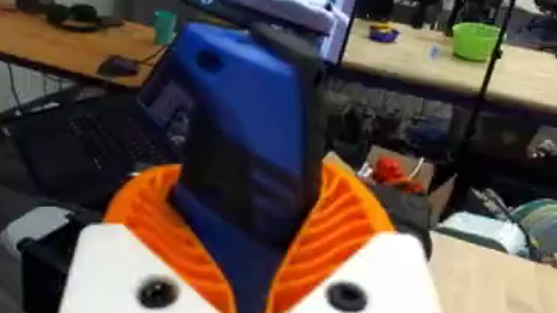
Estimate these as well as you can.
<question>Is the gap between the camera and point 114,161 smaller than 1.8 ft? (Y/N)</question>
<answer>N</answer>
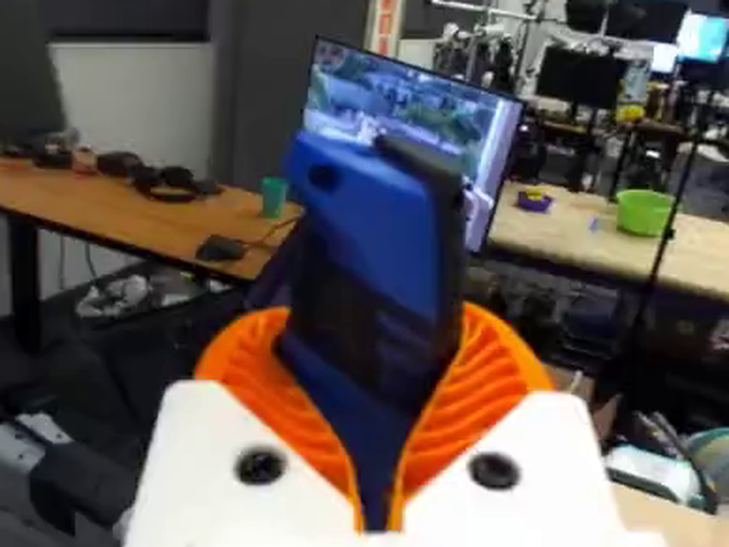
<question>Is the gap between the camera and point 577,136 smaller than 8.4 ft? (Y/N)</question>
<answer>N</answer>
